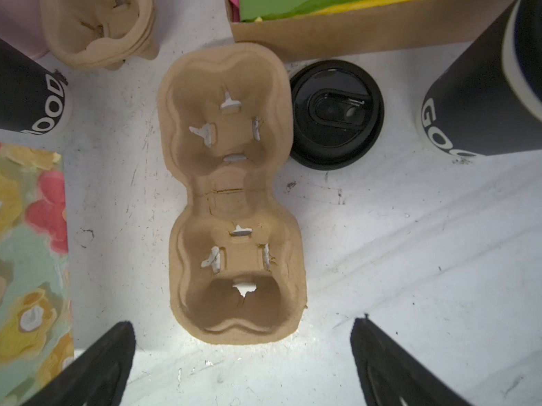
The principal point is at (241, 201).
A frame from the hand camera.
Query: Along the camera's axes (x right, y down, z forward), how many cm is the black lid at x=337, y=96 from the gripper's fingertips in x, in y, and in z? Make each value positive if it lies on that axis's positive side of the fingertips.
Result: (8.1, -13.0, 9.7)
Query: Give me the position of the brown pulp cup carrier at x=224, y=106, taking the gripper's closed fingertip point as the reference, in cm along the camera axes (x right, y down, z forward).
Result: (-1.4, -13.6, 13.5)
